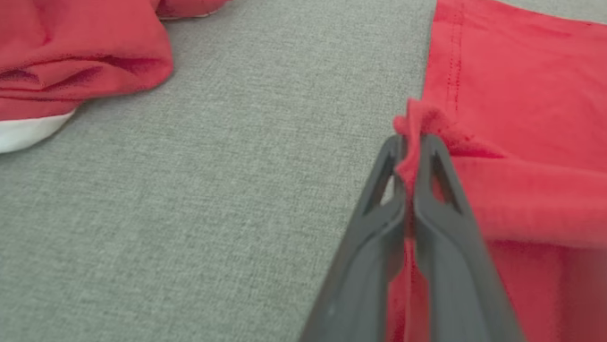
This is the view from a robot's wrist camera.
<question>Depth estimate for the spot at 575,111, please. [centimetres]</question>
<answer>19.0</answer>
<question>Can you tell how far the spot at 91,176 is from the camera in centimetres?</question>
<answer>19.5</answer>
<question>Report the depth value at the spot at 511,20. [centimetres]</question>
<answer>24.8</answer>
<question>For this image, determine the depth of the spot at 299,308. [centimetres]</question>
<answer>15.2</answer>
<question>checking depth order, the spot at 337,220 or the spot at 397,81 nearer the camera?</question>
<answer>spot at 337,220</answer>
<question>The spot at 224,324 is how far from the camera in centimetres?</question>
<answer>15.2</answer>
<question>Distance from the spot at 575,111 to the spot at 337,220 in centimetres?</question>
<answer>13.1</answer>
